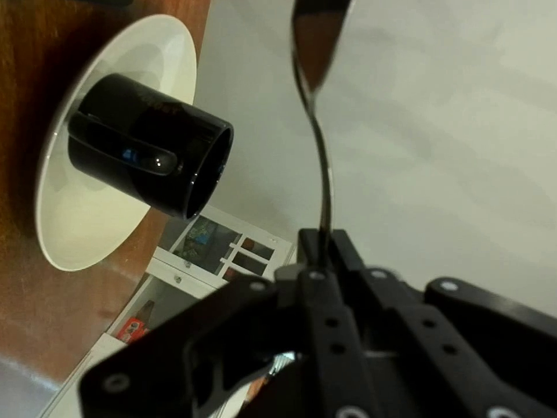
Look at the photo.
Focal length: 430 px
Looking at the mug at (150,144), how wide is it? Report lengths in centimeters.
The mug at (150,144): about 7.6 centimeters.
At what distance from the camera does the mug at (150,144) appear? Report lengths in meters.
It's about 0.264 meters away.
